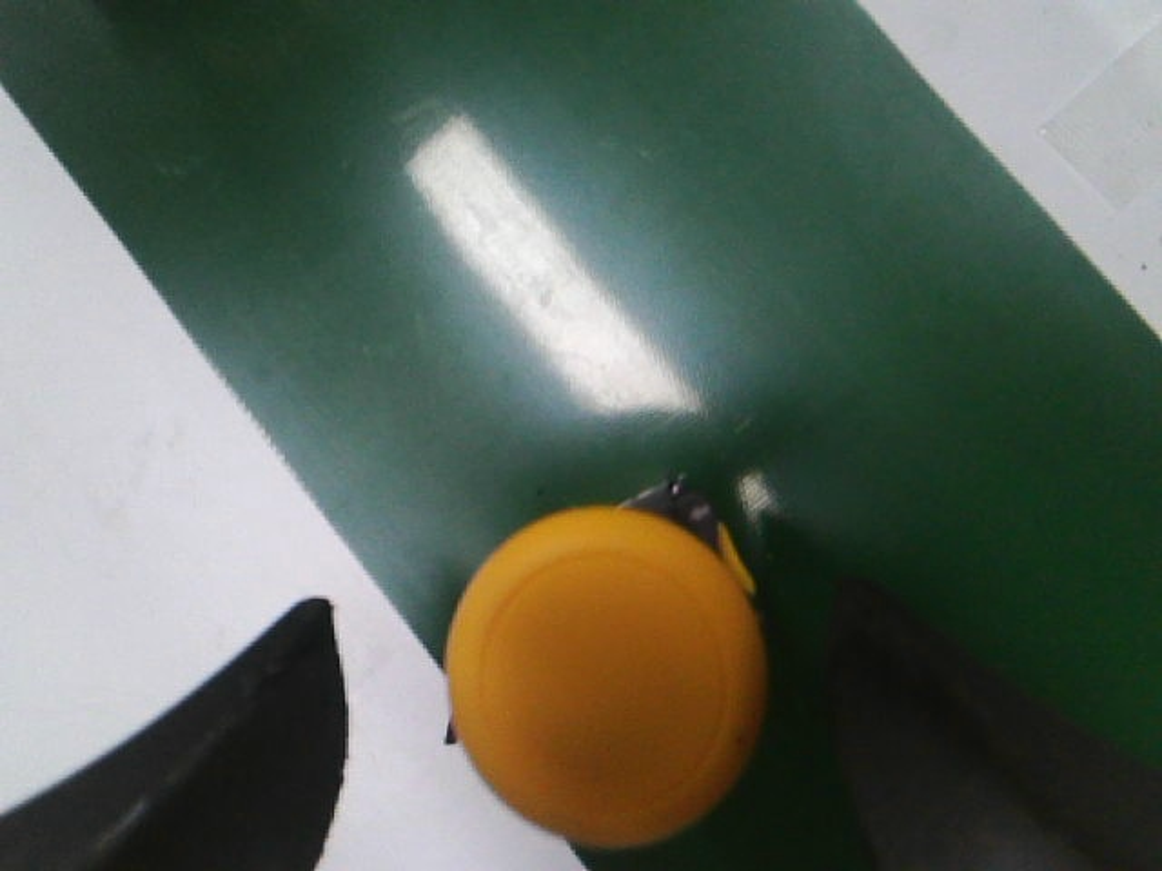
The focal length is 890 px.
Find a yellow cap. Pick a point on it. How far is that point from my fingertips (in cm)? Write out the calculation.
Where the fingertips would meet: pixel (598, 659), depth ≈ 11.7 cm
Yellow cap: pixel (607, 663), depth ≈ 8.6 cm
Forward = object depth − fingertip depth = 8.6 − 11.7 = -3.1 cm
Right of the fingertips ≈ 0.0 cm
Down from the fingertips ≈ -0.8 cm
Distance = √(forward² + right² + down²) = √((-3.1)² + 0.0² + (-0.8)²) = 3.2 cm
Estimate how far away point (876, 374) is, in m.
0.17
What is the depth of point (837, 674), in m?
0.11
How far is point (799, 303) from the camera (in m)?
0.18
